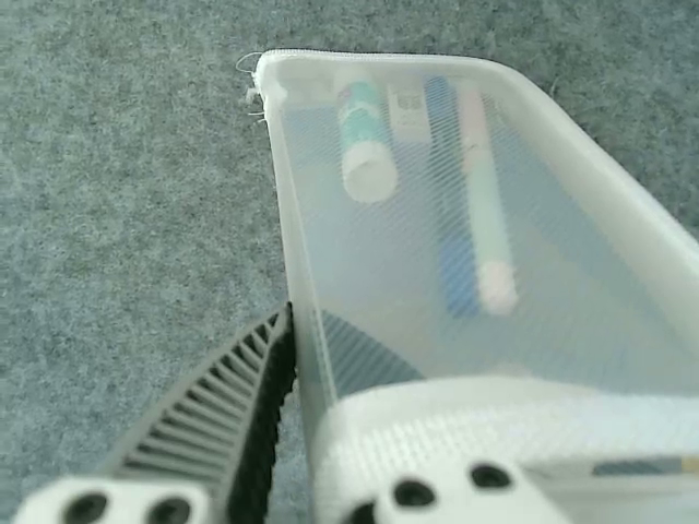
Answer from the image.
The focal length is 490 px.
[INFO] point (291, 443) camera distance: 23.4 centimeters
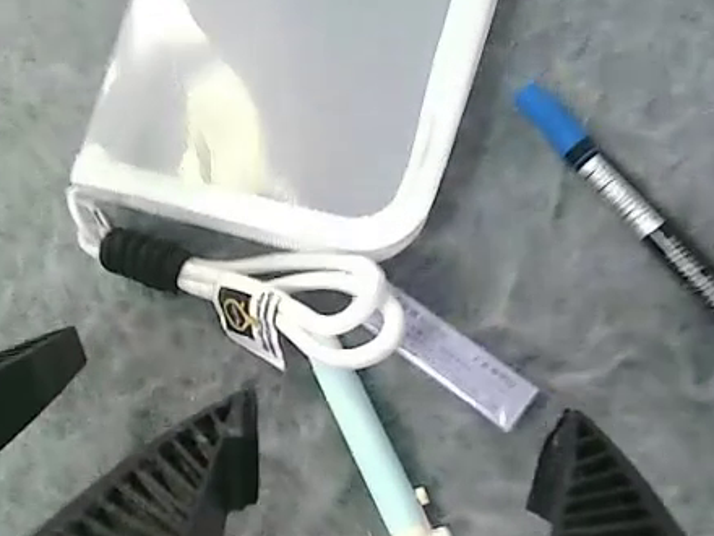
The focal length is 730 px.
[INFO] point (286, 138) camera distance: 26.6 centimeters
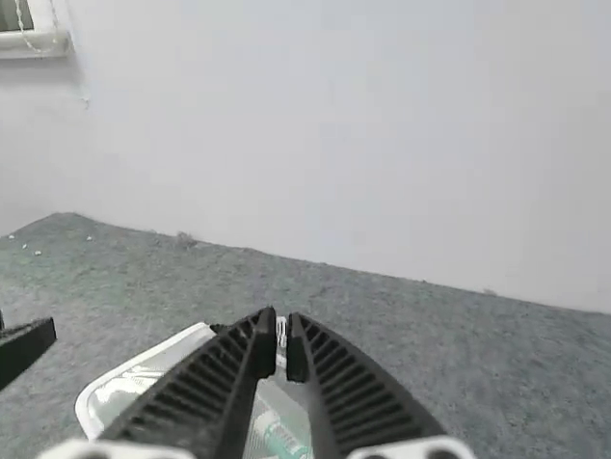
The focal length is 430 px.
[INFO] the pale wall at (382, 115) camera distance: 44.1 centimeters
